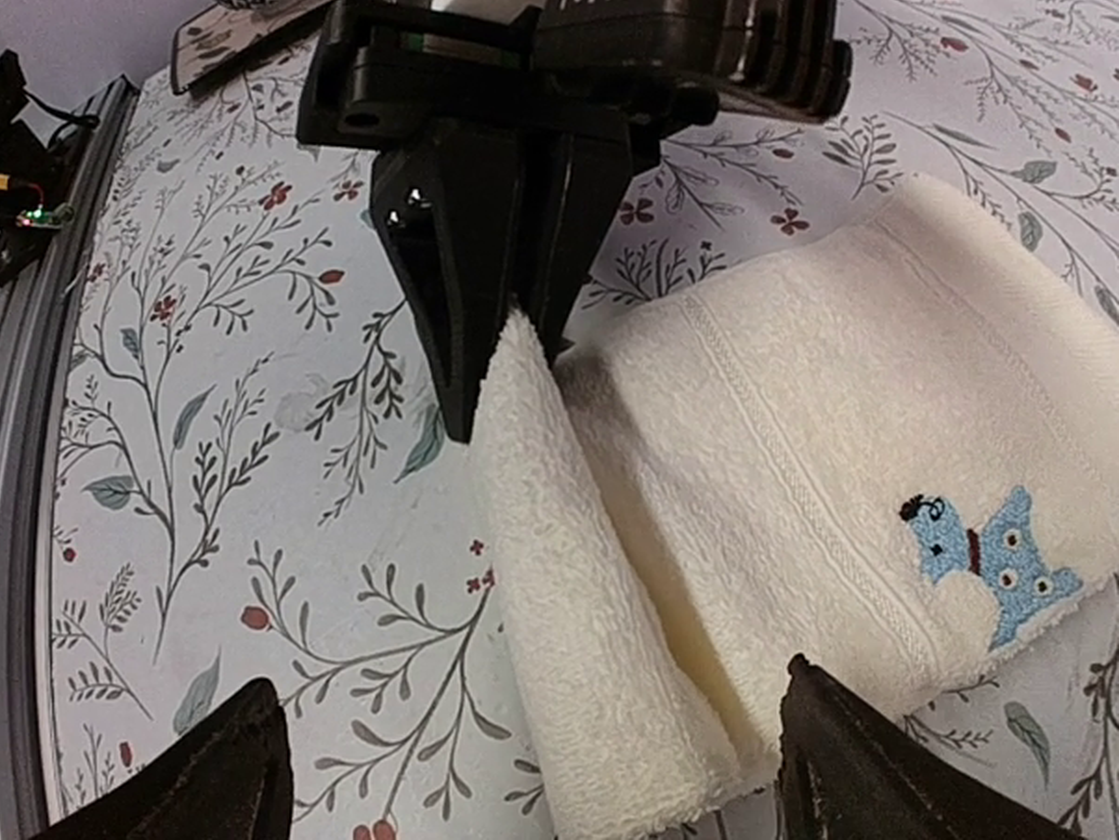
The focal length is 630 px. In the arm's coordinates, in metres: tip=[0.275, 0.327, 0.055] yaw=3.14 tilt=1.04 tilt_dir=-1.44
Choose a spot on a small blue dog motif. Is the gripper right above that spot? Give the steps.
Small blue dog motif: pixel (1000, 552)
Where the gripper would land: (557, 719)
Error right in the image: about 0.103 m
Error up in the image: about 0.022 m
Image right, in the arm's axes = (cos(yaw), sin(yaw)) = (cos(3.14), sin(3.14)) = (-1.000, 0.002)
Image up, in the arm's axes = (-sin(yaw), cos(yaw)) = (-0.002, -1.000)
Move = error right * image right + error up * image up = 0.103 * (-1.000, 0.002) + 0.022 * (-0.002, -1.000) = (-0.103, -0.022) m
New position = tip + move = (0.275, 0.327) + (-0.103, -0.022) = (0.172, 0.305) m
Distance to move = sqrt((-0.103)^2 + (-0.022)^2) = 0.105 m
Lined up (within 0.02 m)? 0.105 >= 0.02, so no
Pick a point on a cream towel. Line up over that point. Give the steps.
Cream towel: pixel (841, 454)
Where the gripper would land: (557, 719)
Error right in the image: about 0.068 m
Error up in the image: about 0.055 m
Image right, in the arm's axes = (cos(yaw), sin(yaw)) = (cos(3.14), sin(3.14)) = (-1.000, 0.002)
Image up, in the arm's axes = (-sin(yaw), cos(yaw)) = (-0.002, -1.000)
Move = error right * image right + error up * image up = 0.068 * (-1.000, 0.002) + 0.055 * (-0.002, -1.000) = (-0.068, -0.055) m
New position = tip + move = (0.275, 0.327) + (-0.068, -0.055) = (0.207, 0.272) m
Distance to move = sqrt((-0.068)^2 + (-0.055)^2) = 0.087 m
Lined up to begin with (within 0.02 m)? 0.087 >= 0.02, so no
